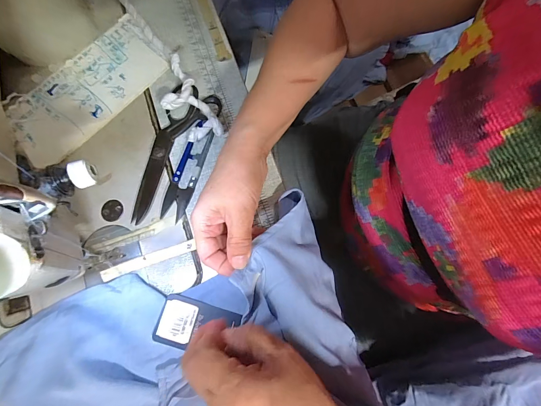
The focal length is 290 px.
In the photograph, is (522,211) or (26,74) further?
(26,74)

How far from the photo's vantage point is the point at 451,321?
0.406 metres

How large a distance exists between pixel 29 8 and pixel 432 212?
442 mm

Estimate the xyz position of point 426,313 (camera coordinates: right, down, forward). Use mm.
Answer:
(225, 159, 424)

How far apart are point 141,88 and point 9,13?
13.2 cm

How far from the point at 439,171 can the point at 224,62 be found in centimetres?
27.7

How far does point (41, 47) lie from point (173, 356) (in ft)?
1.233

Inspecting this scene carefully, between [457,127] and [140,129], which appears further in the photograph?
[140,129]

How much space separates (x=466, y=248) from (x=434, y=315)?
229mm

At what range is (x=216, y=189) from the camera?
0.247 m

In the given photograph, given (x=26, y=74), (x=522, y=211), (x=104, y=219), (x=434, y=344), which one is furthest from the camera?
(x=434, y=344)

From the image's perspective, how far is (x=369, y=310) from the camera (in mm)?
466

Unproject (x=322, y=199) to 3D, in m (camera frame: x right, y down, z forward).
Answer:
(0.092, -0.007, 0.524)

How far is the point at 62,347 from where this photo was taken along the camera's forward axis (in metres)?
0.288

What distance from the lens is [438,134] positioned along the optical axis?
234mm

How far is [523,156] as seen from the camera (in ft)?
0.630

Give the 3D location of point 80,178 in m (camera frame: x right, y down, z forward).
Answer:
(-0.132, -0.017, 0.204)

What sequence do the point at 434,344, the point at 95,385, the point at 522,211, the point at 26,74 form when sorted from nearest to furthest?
the point at 522,211
the point at 95,385
the point at 26,74
the point at 434,344

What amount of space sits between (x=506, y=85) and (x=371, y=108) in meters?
0.358

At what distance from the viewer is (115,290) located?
30.2cm

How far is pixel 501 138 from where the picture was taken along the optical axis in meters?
0.199

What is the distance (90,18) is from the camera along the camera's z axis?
37.5cm

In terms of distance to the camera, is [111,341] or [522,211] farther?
[111,341]
